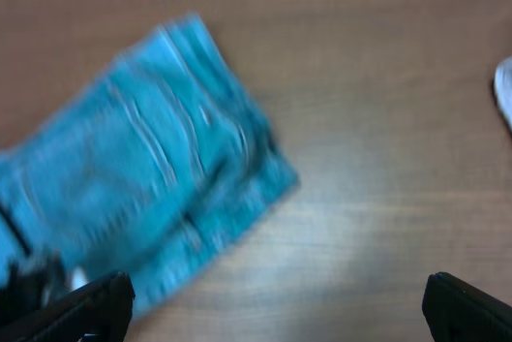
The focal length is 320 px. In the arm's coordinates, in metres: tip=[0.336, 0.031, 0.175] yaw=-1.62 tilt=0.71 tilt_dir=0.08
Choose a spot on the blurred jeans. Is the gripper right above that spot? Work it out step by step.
Blurred jeans: pixel (136, 194)
Spot straight below the gripper: (302, 271)
Gap right in the image ≈ -0.155 m
Gap up in the image ≈ 0.068 m
Image right, in the arm's axes = (cos(yaw), sin(yaw)) = (cos(-1.62), sin(-1.62)) = (-0.049, -0.999)
Image up, in the arm's axes = (-sin(yaw), cos(yaw)) = (0.999, -0.049)
Move = gap right × image right + gap up × image up = -0.155 × (-0.049, -0.999) + 0.068 × (0.999, -0.049) = (0.076, 0.152) m
Target = tip + move = (0.336, 0.031) + (0.076, 0.152) = (0.412, 0.183) m
Distance to move = √(0.076² + 0.152²) = 0.170 m
Lined up (within 0.02 m)? 0.170 ≥ 0.02, so no
